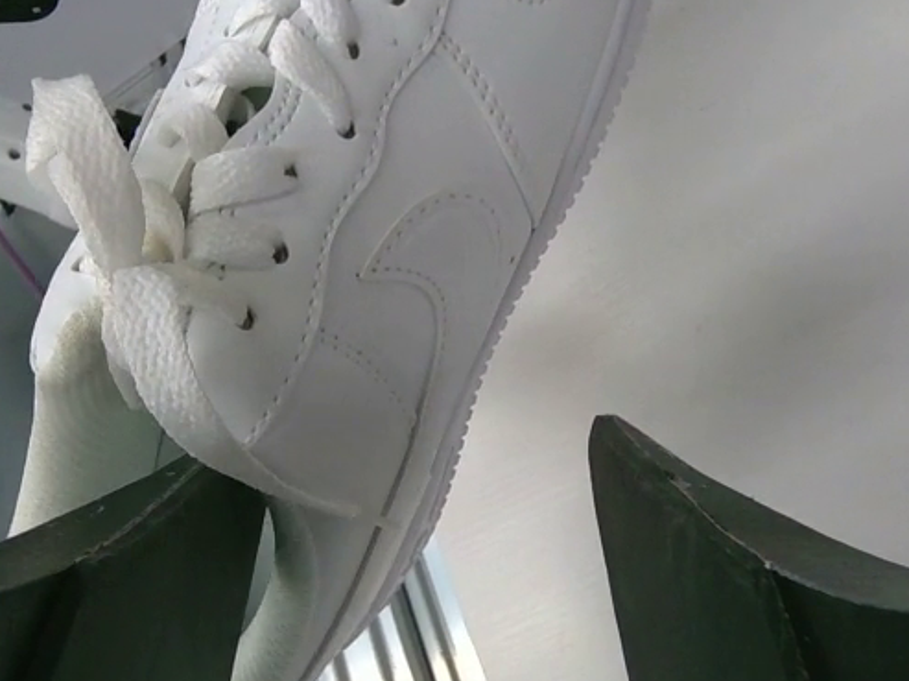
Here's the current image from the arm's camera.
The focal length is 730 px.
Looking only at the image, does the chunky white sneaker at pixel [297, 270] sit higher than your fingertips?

yes

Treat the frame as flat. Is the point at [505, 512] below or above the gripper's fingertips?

below

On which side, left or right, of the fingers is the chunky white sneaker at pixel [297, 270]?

left

